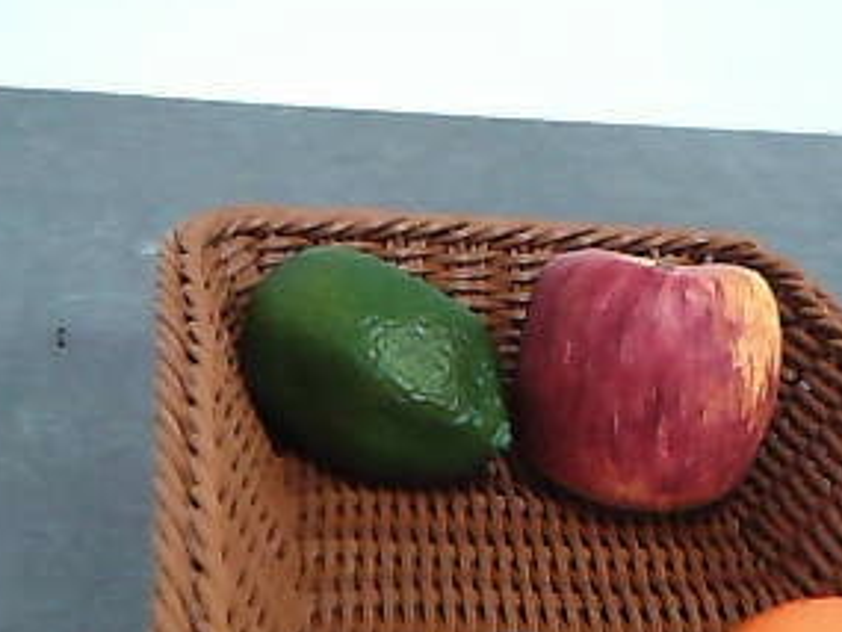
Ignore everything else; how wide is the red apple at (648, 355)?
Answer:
2.7in.
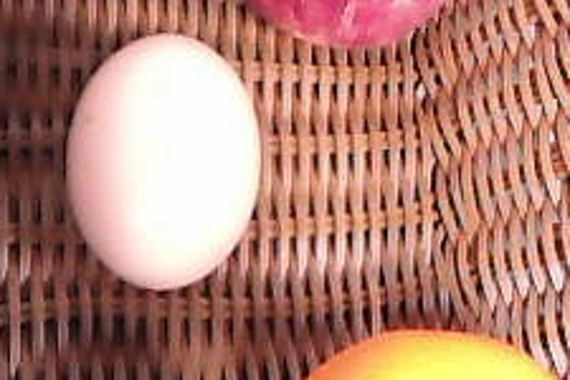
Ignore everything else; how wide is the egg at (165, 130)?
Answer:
1.7in.
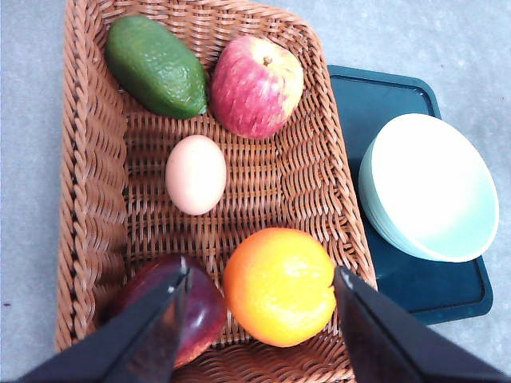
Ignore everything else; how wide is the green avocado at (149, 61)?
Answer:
2.1in.
